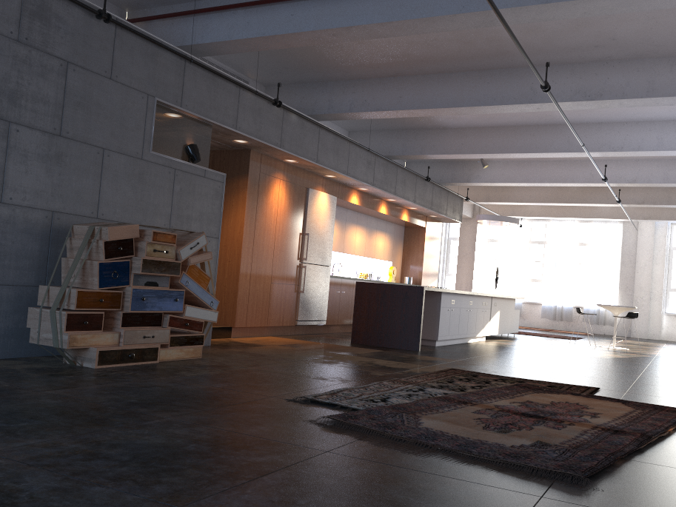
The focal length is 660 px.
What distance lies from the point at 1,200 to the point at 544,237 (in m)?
19.4

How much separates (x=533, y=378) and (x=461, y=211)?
946 centimetres

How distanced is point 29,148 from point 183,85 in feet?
6.99

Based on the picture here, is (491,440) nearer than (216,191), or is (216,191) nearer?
(491,440)

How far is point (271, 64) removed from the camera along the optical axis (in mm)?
9583

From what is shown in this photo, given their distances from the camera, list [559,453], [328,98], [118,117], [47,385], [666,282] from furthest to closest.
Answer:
[666,282] > [328,98] > [118,117] > [47,385] > [559,453]

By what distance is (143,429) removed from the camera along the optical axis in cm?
359

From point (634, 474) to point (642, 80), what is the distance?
19.8 ft

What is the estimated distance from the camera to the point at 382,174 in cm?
1224

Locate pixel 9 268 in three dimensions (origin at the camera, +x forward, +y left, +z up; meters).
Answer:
(5.82, 2.83, -0.13)

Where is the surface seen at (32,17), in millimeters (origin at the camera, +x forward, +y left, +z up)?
(5899, 2659, 2055)

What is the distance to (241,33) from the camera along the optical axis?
7.28 metres

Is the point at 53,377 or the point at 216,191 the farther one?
the point at 216,191

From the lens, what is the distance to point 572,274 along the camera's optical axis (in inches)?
853

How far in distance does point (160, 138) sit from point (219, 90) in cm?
111

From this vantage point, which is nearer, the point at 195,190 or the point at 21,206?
the point at 21,206

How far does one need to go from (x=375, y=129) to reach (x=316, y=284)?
3536 millimetres

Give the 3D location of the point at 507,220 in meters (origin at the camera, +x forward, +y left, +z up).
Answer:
(14.93, -3.90, 0.75)

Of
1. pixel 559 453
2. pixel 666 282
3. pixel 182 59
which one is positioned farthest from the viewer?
pixel 666 282

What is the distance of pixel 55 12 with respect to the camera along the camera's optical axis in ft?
20.0

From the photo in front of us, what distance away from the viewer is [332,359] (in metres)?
7.69

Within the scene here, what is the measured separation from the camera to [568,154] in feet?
36.8

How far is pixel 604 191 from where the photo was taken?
638 inches
